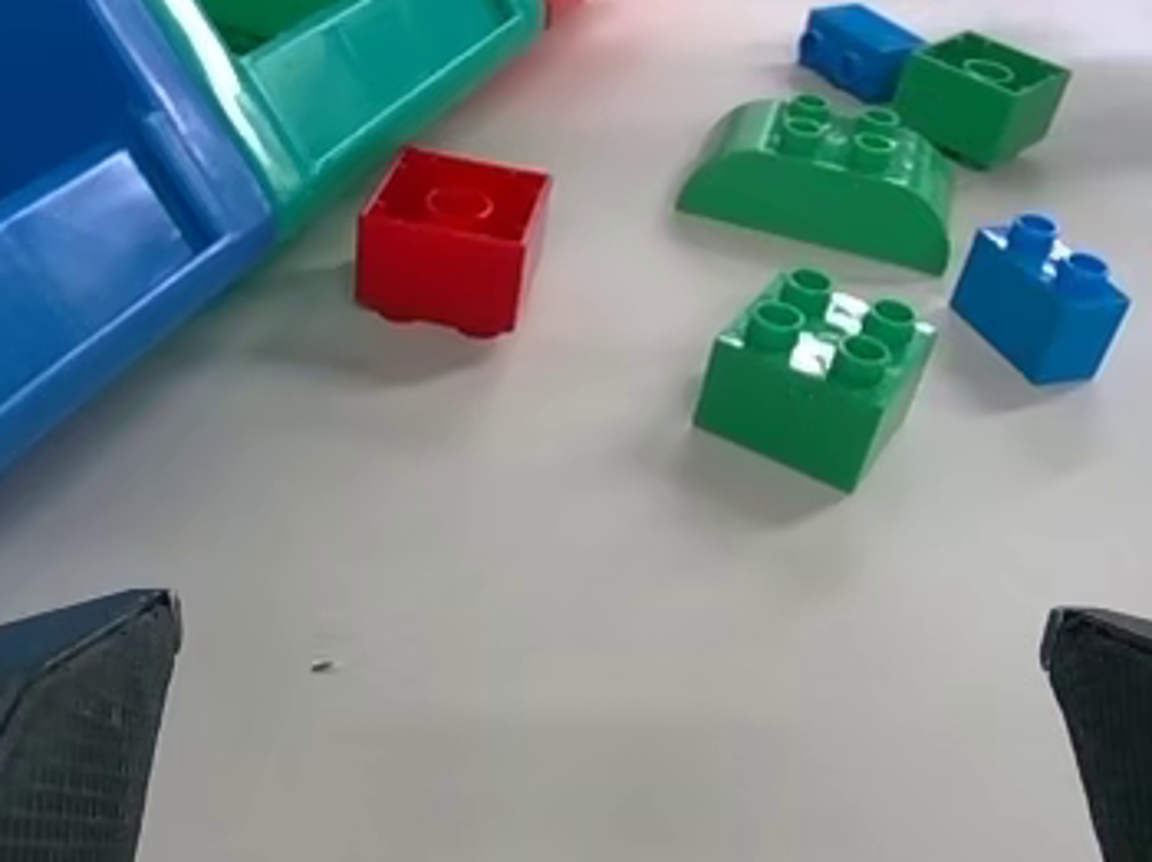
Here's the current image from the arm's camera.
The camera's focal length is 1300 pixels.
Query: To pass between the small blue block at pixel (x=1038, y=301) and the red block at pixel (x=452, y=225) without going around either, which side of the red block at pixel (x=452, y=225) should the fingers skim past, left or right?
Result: right
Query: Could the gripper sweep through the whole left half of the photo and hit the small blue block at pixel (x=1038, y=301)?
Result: no
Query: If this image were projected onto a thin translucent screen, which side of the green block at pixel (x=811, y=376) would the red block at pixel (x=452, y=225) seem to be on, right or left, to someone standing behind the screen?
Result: right
